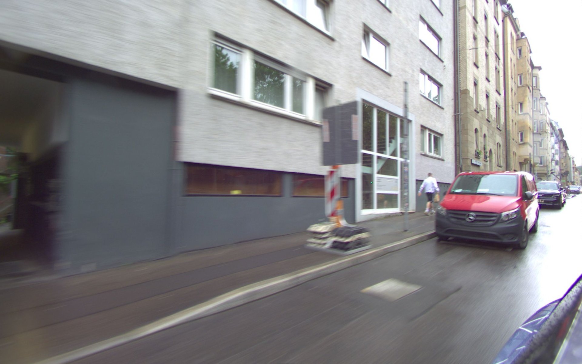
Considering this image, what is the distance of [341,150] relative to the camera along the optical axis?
633 cm

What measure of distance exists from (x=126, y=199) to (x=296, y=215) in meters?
4.34

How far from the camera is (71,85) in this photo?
4.68m

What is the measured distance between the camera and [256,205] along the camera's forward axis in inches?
286

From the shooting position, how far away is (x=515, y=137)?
32.6m

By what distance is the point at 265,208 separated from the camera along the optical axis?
7.46 m

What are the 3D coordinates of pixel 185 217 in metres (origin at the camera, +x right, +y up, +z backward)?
(-2.01, -0.75, -5.99)

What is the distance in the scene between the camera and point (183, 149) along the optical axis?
5.94 metres

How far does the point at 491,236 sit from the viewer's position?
683 centimetres

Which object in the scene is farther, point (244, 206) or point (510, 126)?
point (510, 126)

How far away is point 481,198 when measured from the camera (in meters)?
7.25

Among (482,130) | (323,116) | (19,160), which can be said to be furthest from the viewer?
(482,130)

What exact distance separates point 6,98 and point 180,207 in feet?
13.9

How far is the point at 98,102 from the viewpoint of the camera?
193 inches

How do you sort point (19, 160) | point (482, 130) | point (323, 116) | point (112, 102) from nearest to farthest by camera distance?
point (112, 102) → point (323, 116) → point (19, 160) → point (482, 130)

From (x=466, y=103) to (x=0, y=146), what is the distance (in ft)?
84.5

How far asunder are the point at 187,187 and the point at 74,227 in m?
2.28

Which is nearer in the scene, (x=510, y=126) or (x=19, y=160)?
(x=19, y=160)

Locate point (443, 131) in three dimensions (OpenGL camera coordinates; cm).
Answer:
(861, 249, -1655)

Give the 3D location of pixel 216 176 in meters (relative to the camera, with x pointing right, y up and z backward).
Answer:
(-1.66, 0.03, -7.04)

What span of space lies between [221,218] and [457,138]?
19.8 metres

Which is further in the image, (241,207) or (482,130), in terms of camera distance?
(482,130)

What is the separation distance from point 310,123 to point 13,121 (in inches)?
318
